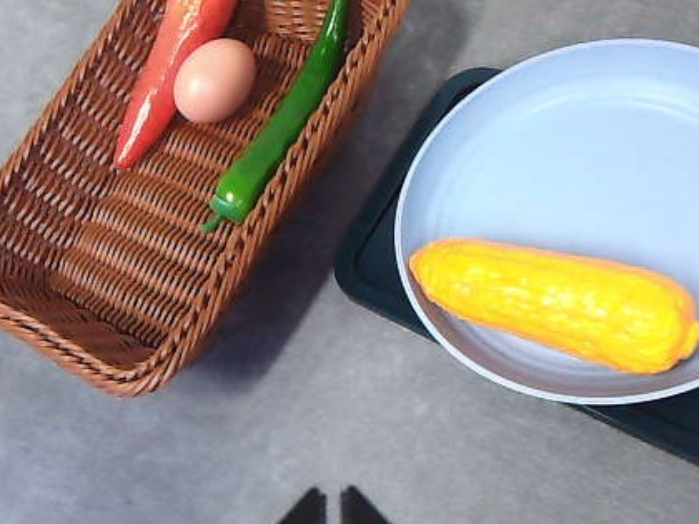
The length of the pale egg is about 6.0 centimeters.
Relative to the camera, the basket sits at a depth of 48.7 centimeters.
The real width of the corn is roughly 4.2 centimeters.
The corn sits 32.6 centimeters from the camera.
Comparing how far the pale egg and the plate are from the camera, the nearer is the plate.
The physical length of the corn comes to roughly 13.6 centimeters.
